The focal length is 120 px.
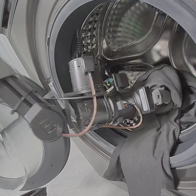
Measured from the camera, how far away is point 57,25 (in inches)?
7.08

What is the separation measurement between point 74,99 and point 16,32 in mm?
260

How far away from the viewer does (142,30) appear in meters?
0.36

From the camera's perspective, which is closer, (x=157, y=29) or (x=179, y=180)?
(x=179, y=180)

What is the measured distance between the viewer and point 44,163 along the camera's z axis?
33.1cm

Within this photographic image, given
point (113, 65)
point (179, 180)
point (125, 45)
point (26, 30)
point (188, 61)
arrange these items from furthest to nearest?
1. point (113, 65)
2. point (125, 45)
3. point (188, 61)
4. point (26, 30)
5. point (179, 180)

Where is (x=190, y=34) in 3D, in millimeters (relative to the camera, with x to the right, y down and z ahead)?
(76, -58, 86)

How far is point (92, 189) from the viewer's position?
0.52 m

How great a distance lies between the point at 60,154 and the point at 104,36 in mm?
458

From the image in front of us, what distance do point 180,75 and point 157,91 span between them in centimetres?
14.3

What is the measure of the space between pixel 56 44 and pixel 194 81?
12.54 inches

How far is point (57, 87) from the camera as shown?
0.29 metres

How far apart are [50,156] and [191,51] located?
52.0 centimetres

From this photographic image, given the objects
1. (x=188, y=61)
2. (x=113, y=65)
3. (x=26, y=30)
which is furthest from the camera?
(x=113, y=65)

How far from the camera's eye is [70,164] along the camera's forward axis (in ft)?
2.54

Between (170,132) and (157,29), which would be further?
(157,29)

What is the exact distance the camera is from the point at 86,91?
0.19 metres

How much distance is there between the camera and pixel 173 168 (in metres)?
0.18

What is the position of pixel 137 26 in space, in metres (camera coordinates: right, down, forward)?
(0.121, -0.235, 0.370)

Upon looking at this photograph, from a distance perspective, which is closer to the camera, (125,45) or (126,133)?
(126,133)

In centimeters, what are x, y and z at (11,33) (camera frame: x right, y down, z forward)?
(-23.8, -19.3, 29.5)

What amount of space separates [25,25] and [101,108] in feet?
0.79

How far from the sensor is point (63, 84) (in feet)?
0.94
